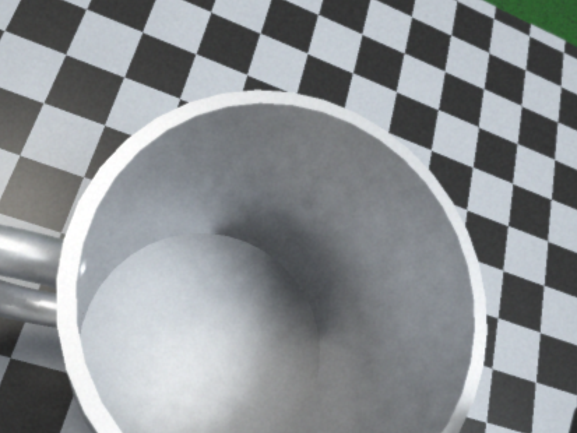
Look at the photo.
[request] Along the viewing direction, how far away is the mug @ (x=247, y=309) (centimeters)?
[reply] About 21.6 centimeters
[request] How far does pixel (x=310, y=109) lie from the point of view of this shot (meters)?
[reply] About 0.135 meters
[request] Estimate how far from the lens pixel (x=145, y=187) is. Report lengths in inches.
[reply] About 5.8 inches
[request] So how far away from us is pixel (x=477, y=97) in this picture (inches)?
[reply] About 11.3 inches
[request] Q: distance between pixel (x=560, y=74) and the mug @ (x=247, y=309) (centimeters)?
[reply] About 20.9 centimeters
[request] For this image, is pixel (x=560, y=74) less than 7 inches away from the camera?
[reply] No
